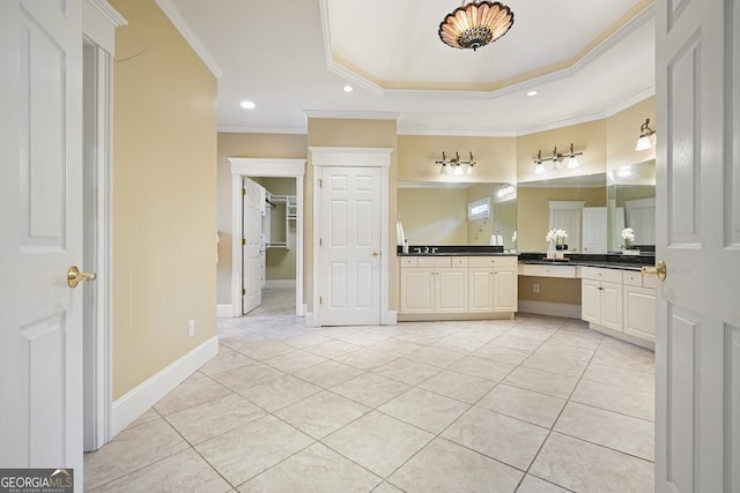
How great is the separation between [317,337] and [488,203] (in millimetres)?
3169

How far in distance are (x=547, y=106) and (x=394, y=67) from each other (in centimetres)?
204

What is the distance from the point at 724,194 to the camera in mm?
779

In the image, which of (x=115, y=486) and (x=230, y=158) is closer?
(x=115, y=486)

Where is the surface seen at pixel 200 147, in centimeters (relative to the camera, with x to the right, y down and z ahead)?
(-145, -85, 259)

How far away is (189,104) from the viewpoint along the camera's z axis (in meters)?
2.41

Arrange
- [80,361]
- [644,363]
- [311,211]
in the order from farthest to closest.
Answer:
[311,211] → [644,363] → [80,361]

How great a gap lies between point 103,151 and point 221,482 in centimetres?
173

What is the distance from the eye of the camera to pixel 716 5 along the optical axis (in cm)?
80

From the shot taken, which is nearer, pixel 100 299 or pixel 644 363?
pixel 100 299

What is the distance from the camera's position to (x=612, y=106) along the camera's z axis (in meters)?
3.85

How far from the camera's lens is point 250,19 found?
224cm

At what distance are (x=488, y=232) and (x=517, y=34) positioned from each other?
8.26ft

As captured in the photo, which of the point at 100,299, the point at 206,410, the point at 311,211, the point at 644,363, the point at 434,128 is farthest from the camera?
the point at 434,128

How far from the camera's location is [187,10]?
84.6 inches

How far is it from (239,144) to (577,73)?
4209 millimetres

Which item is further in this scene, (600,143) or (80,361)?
(600,143)

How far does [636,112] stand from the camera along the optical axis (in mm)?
3574

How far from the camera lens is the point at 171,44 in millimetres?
2166

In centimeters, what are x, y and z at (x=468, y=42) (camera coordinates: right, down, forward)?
(76, -157, 232)

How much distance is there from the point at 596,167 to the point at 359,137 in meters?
3.22

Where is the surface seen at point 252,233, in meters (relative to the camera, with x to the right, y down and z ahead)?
(-1.87, -0.20, 4.83)

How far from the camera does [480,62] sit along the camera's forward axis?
3369 millimetres
